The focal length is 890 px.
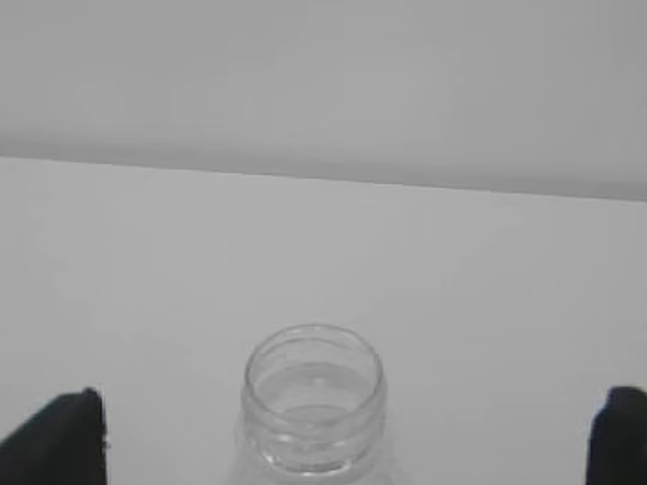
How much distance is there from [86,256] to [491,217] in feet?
0.740

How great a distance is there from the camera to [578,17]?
1.554 feet

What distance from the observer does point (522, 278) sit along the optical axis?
467 millimetres

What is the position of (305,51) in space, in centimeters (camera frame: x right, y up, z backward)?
(-1.0, 10.8, -50.7)

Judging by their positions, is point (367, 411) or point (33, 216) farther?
point (33, 216)

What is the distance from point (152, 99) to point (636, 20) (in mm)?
281

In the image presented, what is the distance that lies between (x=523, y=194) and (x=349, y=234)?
11.0 centimetres

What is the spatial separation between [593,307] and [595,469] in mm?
354

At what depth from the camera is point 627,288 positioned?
0.458 m

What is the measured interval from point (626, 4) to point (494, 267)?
0.154m

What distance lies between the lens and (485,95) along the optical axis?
0.512 metres

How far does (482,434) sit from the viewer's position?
38.7 cm

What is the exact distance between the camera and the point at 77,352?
1.409ft

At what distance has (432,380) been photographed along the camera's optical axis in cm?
41.3

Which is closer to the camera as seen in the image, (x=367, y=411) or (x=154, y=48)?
(x=367, y=411)

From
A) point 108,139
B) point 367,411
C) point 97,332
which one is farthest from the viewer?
point 108,139

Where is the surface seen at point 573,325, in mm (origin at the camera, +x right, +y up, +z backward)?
(123, -41, -438)

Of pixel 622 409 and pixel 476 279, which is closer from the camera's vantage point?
pixel 622 409

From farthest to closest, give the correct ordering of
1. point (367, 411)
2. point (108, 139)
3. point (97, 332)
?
1. point (108, 139)
2. point (97, 332)
3. point (367, 411)

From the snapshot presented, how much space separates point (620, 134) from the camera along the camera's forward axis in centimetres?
51.9

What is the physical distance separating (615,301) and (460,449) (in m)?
0.128

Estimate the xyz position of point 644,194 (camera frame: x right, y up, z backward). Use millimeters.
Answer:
(197, 30, -545)

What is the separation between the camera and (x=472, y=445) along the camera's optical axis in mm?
382
